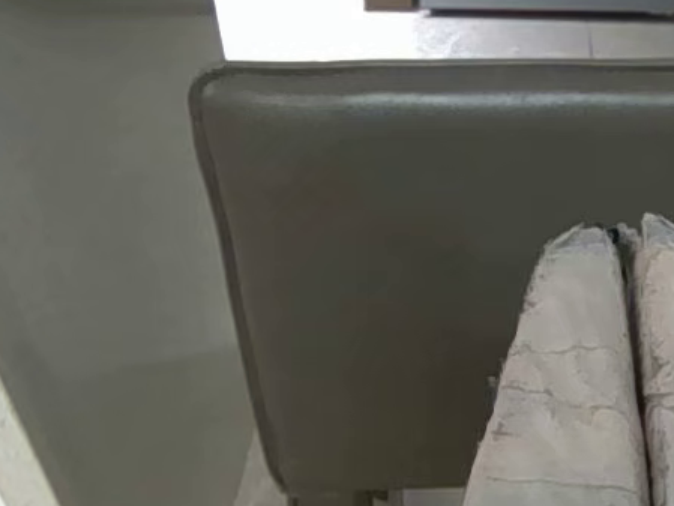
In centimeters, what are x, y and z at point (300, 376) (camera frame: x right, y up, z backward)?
(-1.6, -6.0, -48.0)

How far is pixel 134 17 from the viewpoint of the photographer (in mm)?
870

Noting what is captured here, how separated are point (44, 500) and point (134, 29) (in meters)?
0.389

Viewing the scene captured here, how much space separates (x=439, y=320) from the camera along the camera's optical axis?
1.479 feet

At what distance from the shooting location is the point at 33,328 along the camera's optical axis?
0.702m

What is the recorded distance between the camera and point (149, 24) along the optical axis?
899 millimetres

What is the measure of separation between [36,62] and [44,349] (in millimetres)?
193

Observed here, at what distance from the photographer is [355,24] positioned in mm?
2241

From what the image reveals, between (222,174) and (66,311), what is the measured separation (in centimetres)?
37.2

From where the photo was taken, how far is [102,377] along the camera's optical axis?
32.06 inches

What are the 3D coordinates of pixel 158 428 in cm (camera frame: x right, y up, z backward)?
(-16.0, -16.4, -94.0)

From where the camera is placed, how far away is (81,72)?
775 mm

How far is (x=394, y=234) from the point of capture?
1.381 ft

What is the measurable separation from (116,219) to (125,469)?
21.0cm

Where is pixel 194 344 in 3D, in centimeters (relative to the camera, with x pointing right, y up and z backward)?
(-14.0, -9.5, -103.7)

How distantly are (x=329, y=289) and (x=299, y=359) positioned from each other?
48mm

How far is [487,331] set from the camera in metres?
0.453

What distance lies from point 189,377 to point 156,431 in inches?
3.57
